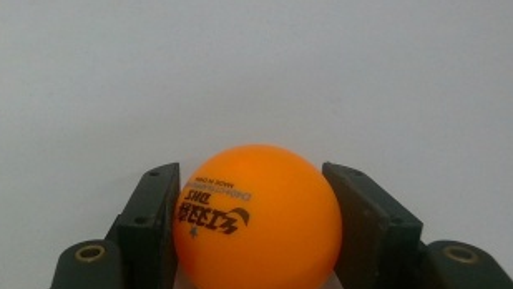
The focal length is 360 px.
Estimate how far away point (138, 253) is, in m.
0.070
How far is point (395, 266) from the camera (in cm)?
6.8
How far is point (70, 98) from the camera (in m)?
0.138
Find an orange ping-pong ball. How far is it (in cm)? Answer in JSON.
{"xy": [258, 231], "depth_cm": 6.3}
